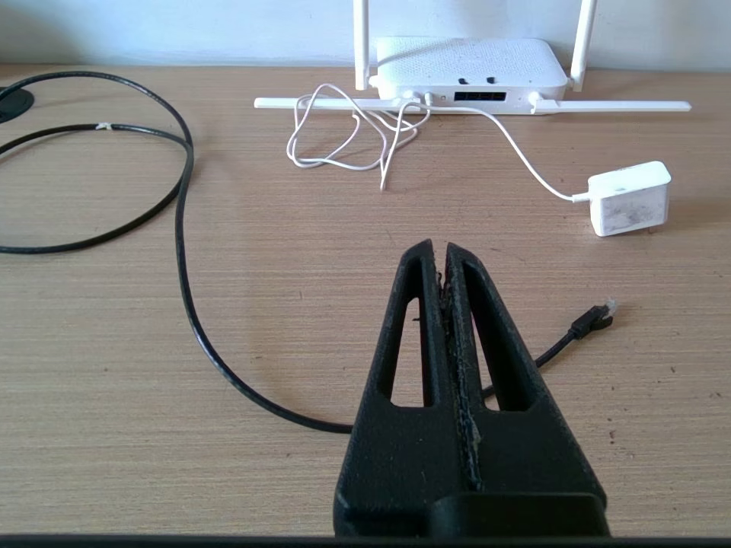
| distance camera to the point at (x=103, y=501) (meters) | 0.284 |
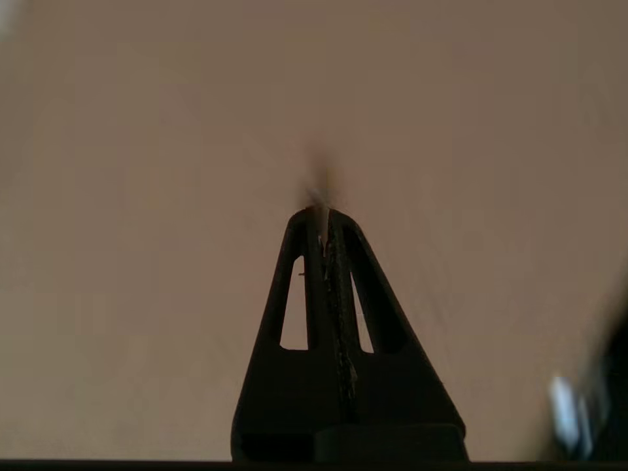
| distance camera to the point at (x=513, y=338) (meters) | 0.235 |
